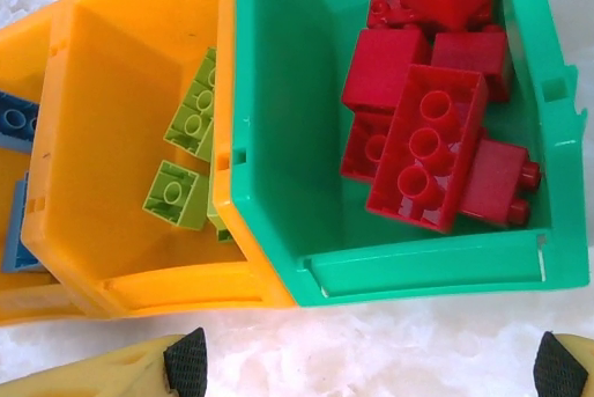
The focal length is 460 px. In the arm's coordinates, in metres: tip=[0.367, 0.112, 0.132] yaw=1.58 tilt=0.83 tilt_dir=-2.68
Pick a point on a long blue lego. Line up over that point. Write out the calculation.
Long blue lego: pixel (15, 111)
Spot straight below the gripper: (486, 333)
Offset right in the picture ≈ -0.287 m
Offset up in the picture ≈ 0.139 m
Picture right, in the arm's axes = (cos(yaw), sin(yaw)) = (cos(1.58), sin(1.58)) = (-0.009, 1.000)
Picture up, in the arm's axes = (-sin(yaw), cos(yaw)) = (-1.000, -0.009)
Move = offset right × picture right + offset up × picture up = -0.287 × (-0.009, 1.000) + 0.139 × (-1.000, -0.009) = (-0.136, -0.288) m
Goal = tip + move = (0.367, 0.112) + (-0.136, -0.288) = (0.231, -0.176) m
Length of the move = √((-0.136)² + (-0.288)²) = 0.318 m
Lined up already (within 0.02 m)? 0.318 ≥ 0.02, so no
